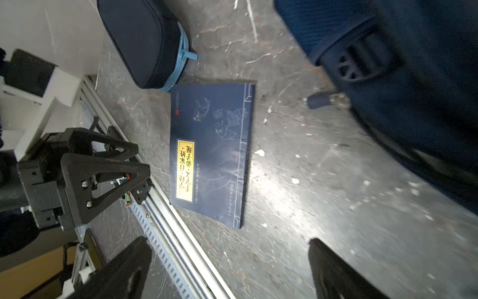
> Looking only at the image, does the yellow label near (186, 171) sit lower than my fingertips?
No.
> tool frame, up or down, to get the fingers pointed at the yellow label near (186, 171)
Down.
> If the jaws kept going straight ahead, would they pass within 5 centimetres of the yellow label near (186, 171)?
No.
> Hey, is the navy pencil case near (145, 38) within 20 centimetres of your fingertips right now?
No.
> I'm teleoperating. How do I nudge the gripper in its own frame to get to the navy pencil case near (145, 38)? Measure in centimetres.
13.5 centimetres left, 11.5 centimetres up, 23.5 centimetres forward.
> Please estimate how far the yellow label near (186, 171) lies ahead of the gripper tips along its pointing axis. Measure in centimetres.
15.9 centimetres.
